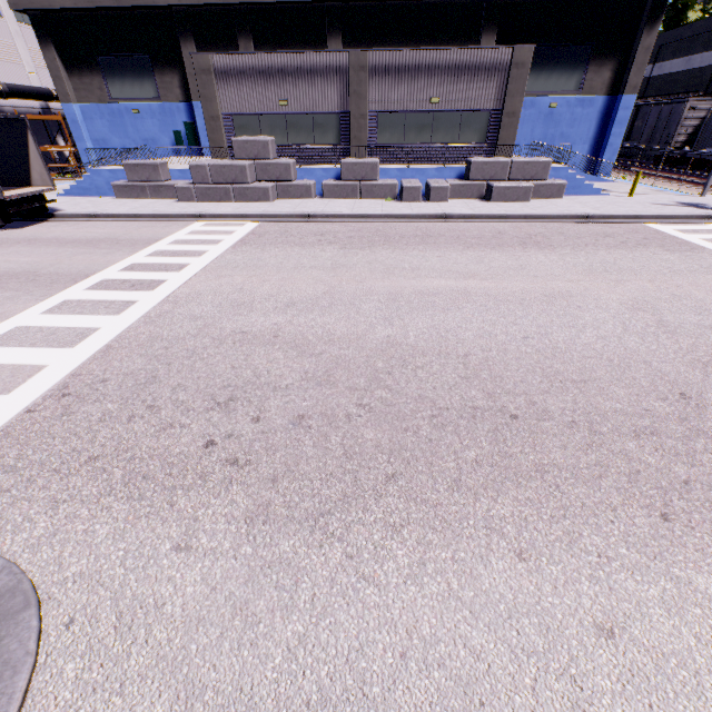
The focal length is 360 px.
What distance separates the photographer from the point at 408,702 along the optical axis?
255cm

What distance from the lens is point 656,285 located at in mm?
9125

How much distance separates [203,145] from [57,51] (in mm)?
10792

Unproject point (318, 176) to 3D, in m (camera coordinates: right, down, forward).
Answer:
(-2.03, -9.78, 19.38)

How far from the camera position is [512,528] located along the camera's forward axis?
12.0ft

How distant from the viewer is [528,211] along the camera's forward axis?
15750 millimetres

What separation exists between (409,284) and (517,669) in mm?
7892

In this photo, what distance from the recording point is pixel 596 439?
15.3ft

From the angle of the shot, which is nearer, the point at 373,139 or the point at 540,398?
the point at 540,398

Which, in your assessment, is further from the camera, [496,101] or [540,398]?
[496,101]

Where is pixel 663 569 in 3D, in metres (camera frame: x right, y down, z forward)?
(2.85, 1.98, 3.30)

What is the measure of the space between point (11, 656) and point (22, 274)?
1130 cm

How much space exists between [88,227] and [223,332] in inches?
503

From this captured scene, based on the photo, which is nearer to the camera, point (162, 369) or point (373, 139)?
point (162, 369)

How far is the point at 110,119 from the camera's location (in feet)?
89.1

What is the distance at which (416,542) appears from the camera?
3537 mm

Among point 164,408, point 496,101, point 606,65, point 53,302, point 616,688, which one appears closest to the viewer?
point 616,688

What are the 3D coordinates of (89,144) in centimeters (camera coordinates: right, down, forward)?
(-2086, -1659, 2788)

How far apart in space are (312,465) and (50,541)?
2.70m

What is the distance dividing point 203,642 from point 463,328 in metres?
6.27

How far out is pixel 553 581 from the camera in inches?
127

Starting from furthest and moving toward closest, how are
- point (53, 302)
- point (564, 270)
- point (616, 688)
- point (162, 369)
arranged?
point (564, 270), point (53, 302), point (162, 369), point (616, 688)

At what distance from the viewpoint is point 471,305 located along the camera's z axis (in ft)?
26.9
